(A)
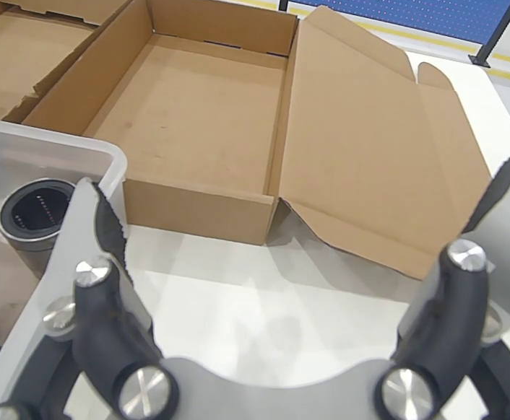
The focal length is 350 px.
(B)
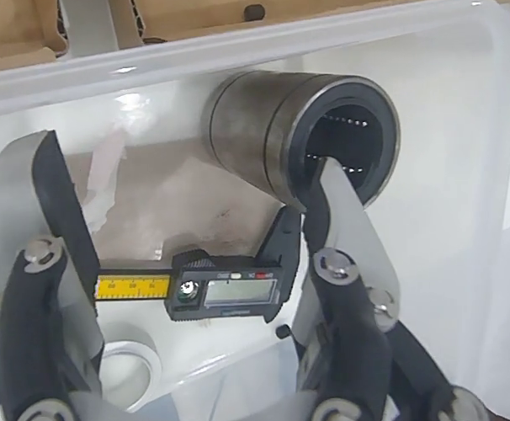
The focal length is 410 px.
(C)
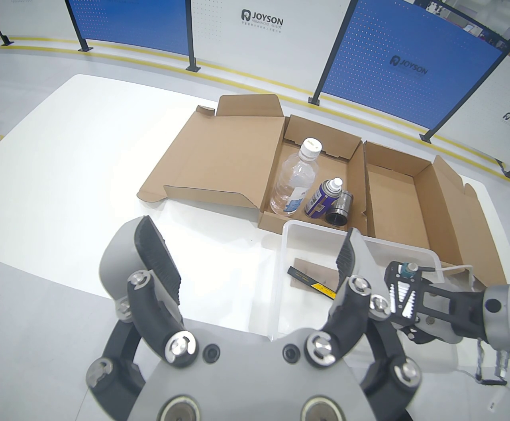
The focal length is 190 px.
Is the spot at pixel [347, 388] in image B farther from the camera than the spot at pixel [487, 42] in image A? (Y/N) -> N
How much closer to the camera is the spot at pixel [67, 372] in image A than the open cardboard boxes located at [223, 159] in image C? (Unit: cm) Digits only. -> 37
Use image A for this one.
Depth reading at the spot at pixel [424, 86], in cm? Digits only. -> 48
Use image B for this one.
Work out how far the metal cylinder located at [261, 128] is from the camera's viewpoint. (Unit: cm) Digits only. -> 14
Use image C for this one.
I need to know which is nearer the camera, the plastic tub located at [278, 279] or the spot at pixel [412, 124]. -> plastic tub located at [278, 279]
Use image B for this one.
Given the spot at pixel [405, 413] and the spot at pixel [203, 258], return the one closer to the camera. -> spot at pixel [405, 413]
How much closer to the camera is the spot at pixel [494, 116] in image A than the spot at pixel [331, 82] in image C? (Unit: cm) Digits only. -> 156
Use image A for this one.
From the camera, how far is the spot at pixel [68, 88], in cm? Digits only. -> 33
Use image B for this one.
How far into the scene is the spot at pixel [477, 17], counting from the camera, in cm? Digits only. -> 12
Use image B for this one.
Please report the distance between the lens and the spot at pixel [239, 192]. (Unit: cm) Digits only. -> 21
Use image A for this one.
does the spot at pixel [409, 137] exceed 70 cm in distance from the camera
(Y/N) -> N
